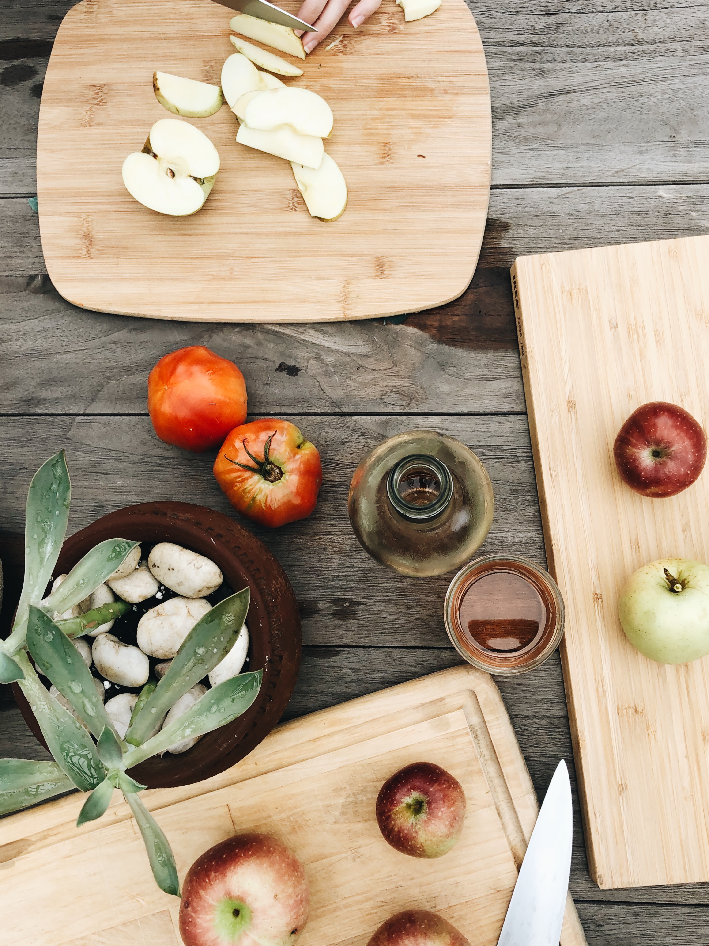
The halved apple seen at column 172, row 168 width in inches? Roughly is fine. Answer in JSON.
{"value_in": 3}
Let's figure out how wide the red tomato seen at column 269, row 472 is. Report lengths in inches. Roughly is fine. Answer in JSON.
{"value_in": 3}
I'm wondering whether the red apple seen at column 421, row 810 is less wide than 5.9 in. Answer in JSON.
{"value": true}
